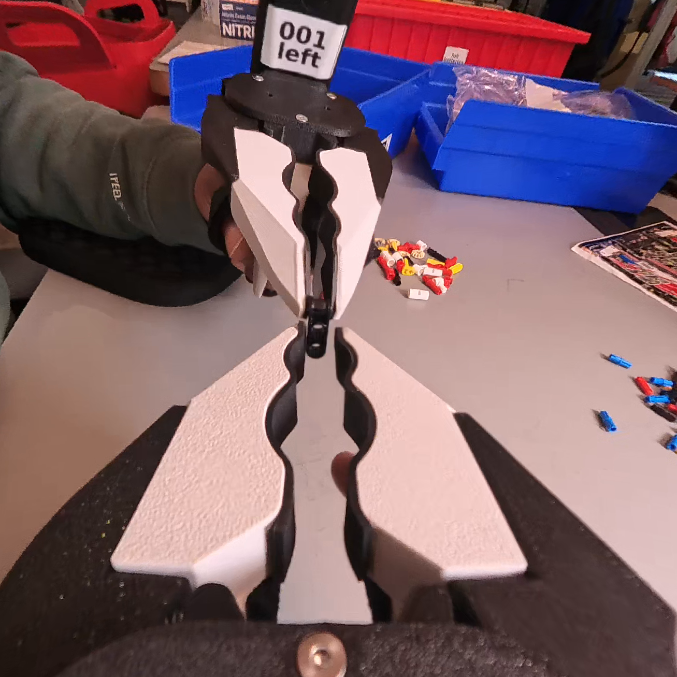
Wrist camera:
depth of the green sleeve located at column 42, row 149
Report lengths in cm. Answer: 30.5
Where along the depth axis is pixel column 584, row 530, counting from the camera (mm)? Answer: 68
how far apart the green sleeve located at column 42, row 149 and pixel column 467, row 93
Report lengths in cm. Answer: 53.3
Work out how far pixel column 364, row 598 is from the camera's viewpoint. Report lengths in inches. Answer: 7.0
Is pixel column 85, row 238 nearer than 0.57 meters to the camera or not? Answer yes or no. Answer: Yes.
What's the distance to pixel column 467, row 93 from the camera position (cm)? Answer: 60.8
